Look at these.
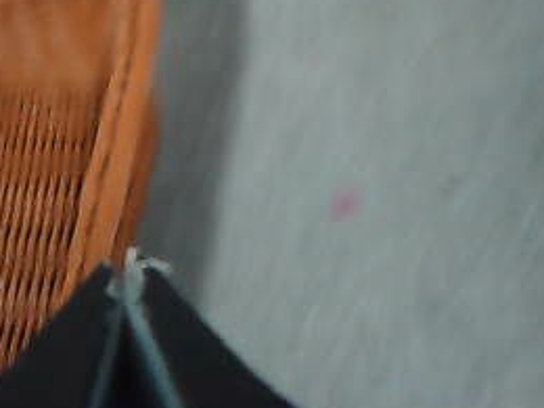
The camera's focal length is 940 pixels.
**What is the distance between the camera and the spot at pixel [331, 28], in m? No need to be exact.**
0.38

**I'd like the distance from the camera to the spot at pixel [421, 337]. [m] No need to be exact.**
0.32

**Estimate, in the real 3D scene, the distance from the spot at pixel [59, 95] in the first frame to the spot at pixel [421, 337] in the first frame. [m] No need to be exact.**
0.18

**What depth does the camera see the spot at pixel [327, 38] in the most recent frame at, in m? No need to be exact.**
0.38

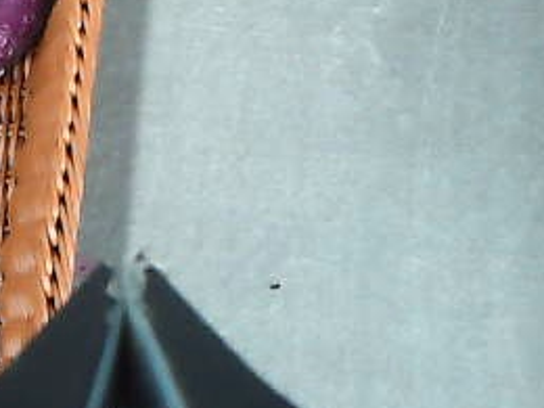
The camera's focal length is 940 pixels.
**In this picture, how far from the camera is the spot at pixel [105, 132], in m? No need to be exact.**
0.44

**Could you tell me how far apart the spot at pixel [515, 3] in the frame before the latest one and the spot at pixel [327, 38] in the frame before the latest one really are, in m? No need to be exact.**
0.07

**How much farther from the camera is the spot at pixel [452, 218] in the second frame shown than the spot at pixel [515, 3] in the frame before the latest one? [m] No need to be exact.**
0.11

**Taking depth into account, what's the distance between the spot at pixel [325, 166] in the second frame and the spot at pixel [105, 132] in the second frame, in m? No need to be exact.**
0.11

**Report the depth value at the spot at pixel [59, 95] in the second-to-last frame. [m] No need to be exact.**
0.39

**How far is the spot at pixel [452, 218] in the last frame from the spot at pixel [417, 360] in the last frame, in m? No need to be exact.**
0.07

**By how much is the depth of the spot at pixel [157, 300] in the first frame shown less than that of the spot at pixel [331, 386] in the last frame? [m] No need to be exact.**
0.33

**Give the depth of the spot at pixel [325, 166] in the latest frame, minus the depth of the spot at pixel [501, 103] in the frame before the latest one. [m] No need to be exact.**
0.11

